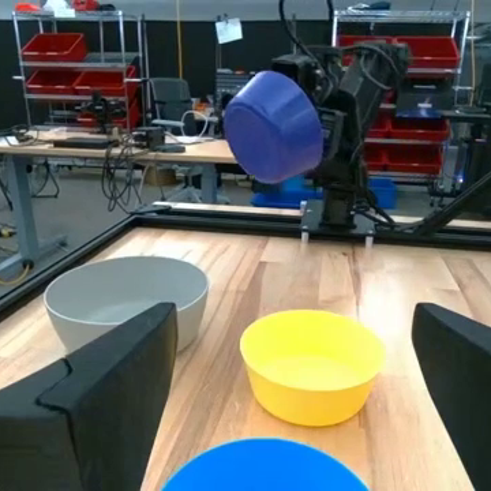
Question: Which is it in the photo: is the grey bowl at <111, 288> to the left or to the right of the yellow bowl at <314, 355>?
Answer: left

Question: Compared to the blue bowl at <274, 464>, is the grey bowl at <111, 288> down or up on screen?
Answer: up

Question: Relative to the grey bowl at <111, 288>, is the blue bowl at <274, 464> on the left or the right in the image?
Answer: right

Question: Looking at the grey bowl at <111, 288>, would the blue bowl at <274, 464> have to come closer to the camera or go farther from it to end up there?
Answer: farther

